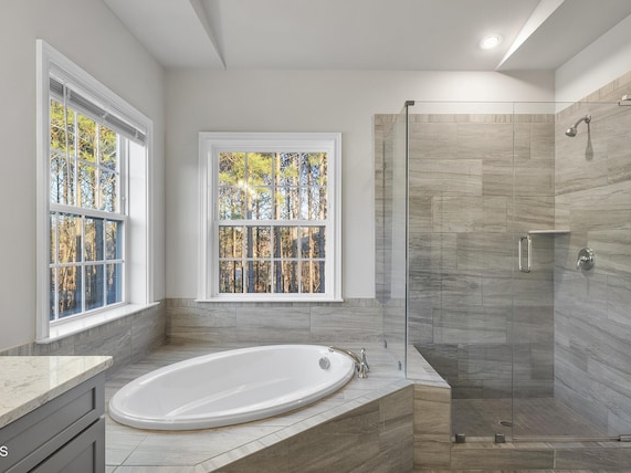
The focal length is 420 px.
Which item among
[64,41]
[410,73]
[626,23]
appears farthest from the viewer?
[410,73]

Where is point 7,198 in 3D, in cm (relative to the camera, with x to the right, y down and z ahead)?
(-119, -15, 165)

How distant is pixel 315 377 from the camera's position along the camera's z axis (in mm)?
2718

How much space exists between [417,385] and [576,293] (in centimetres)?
112

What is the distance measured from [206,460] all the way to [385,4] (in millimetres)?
2619

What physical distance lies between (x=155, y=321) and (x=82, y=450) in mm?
2032

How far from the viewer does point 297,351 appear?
111 inches

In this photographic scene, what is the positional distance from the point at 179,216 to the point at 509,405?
2.60 m

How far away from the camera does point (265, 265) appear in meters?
3.33

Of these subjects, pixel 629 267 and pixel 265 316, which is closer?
pixel 629 267

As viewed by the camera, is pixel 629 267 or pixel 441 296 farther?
pixel 441 296

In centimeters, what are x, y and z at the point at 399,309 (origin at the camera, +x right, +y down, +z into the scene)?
(53, 46, 261)

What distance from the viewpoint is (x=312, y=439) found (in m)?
1.78

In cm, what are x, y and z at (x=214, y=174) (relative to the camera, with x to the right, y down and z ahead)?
(-78, -49, 328)

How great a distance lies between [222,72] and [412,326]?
2.34 meters

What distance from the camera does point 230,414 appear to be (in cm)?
180

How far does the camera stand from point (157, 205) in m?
3.10

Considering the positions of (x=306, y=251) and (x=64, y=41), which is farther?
(x=306, y=251)

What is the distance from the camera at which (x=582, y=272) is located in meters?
2.42

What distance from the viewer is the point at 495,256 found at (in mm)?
2575

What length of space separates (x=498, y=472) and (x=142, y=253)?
2541 mm

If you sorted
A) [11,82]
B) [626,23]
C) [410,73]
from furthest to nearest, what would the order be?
1. [410,73]
2. [626,23]
3. [11,82]

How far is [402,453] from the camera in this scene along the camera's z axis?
2.12 meters
